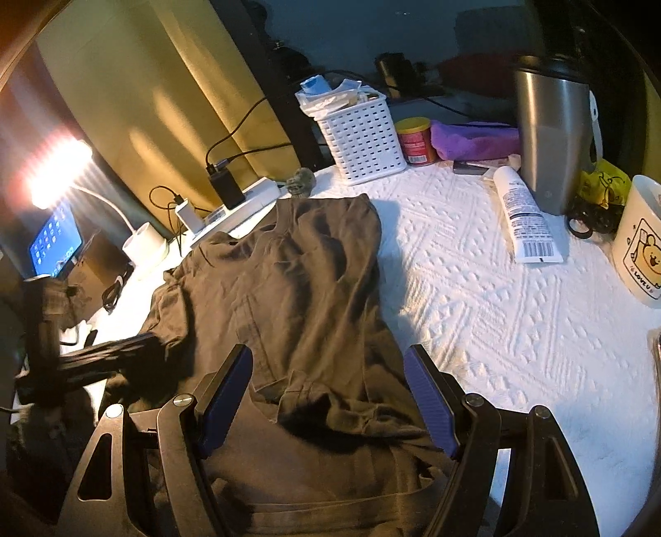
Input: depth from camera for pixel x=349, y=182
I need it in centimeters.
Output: I'd estimate 34.6 cm.
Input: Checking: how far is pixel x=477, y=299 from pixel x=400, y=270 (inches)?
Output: It comes to 2.9 in.
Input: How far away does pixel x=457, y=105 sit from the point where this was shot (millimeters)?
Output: Around 467 mm.
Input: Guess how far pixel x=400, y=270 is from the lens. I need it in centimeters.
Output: Depth: 22.1 cm.
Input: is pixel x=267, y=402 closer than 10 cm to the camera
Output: no
